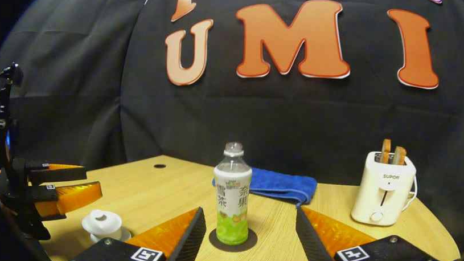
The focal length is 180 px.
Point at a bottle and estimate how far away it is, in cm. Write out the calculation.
Pixel: (232, 195)
Endpoints: (216, 193), (249, 193)
Span in pixels = 249 - 216 = 33 px
True span ~ 4.9 cm
Depth = focal length * true span / span in pixels = 180 * 4.9 / 33 = 26.7 cm
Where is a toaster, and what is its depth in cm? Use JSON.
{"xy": [384, 194], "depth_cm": 28.4}
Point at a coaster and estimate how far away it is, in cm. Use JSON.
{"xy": [233, 248], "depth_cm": 26.7}
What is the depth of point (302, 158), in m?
0.594
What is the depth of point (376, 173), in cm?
30.2
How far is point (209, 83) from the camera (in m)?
0.699
